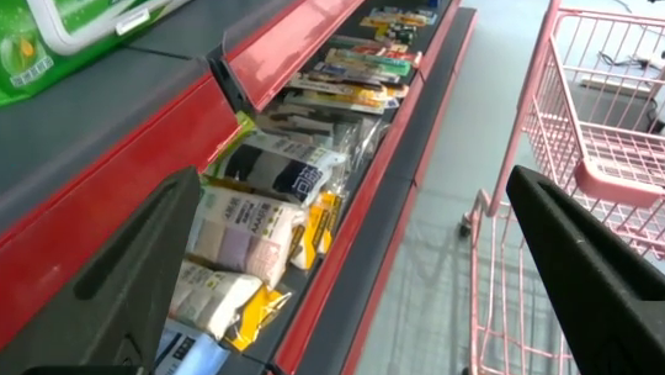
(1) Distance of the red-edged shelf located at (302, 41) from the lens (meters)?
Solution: 0.312 m.
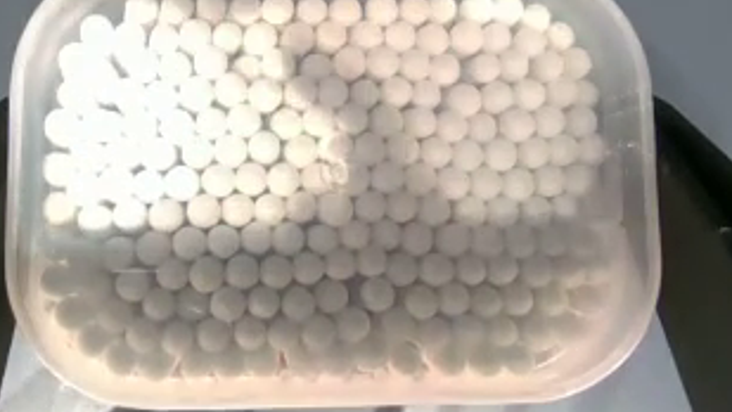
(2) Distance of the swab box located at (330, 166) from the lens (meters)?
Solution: 0.107 m.
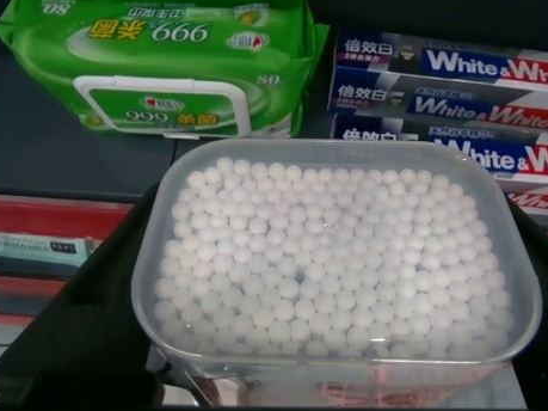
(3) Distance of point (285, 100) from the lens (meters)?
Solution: 0.276 m.
